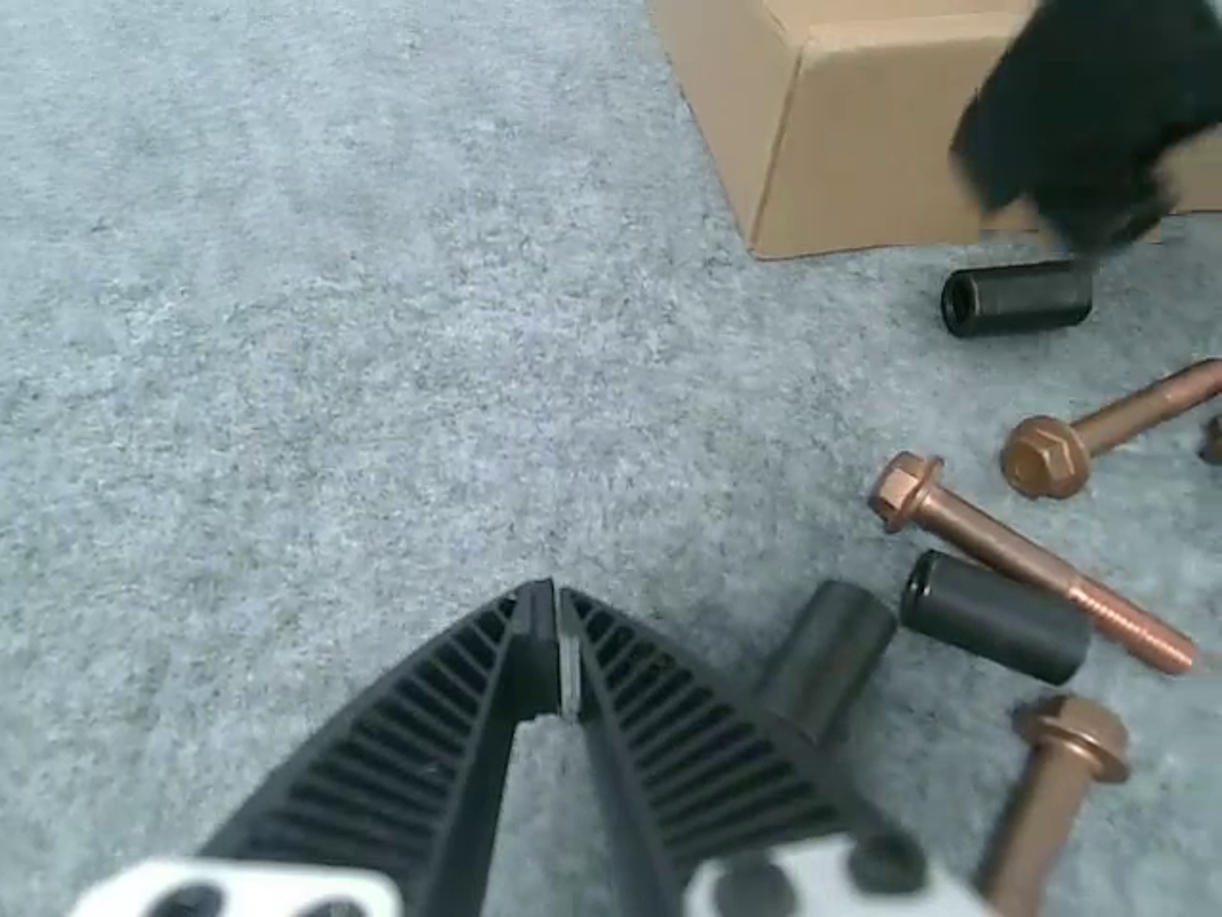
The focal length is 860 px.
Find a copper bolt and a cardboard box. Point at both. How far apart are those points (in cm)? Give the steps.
Copper bolt: at (909, 495), depth ~ 19.5 cm
Cardboard box: at (829, 104), depth ~ 20.7 cm
Offset across the image ~ 9.4 cm
Depth offset = 20.7 - 19.5 = 1.2 cm
Straight-line distance = sqrt(offset across the image**2 + depth offset**2) = sqrt(9.4**2 + 1.2**2) = 9.5 cm
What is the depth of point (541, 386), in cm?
22.2
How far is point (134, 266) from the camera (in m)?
0.237
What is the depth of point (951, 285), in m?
0.236
